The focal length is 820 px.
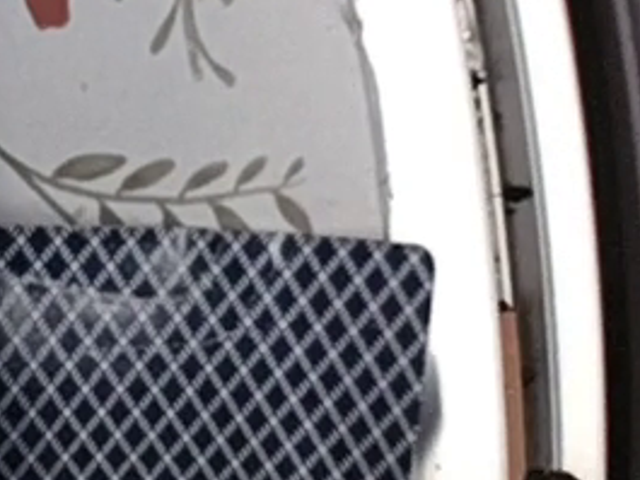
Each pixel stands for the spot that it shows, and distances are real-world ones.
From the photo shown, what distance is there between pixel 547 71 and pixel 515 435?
5.2cm

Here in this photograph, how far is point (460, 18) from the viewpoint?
0.345 ft

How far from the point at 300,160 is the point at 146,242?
0.069ft

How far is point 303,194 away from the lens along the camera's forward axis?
9.9cm

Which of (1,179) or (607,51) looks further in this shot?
(607,51)

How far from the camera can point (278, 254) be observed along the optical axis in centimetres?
9.6

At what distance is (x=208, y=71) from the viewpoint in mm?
95

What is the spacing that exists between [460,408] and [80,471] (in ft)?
0.165

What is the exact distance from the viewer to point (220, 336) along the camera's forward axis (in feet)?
0.316

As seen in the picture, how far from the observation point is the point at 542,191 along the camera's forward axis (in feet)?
0.376

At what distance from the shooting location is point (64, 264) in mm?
91

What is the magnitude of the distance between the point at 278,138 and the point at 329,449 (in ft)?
0.127

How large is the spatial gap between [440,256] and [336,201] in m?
0.016

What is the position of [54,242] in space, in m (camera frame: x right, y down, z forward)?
(-0.030, 0.001, 0.090)

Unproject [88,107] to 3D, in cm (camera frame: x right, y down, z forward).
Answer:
(-2.7, -1.6, 9.3)

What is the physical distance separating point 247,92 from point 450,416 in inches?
2.02

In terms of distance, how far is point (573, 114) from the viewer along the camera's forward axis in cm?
11.4

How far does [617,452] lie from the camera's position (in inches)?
5.03

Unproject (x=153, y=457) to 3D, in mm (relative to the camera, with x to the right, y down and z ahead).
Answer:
(-20, 27, 98)
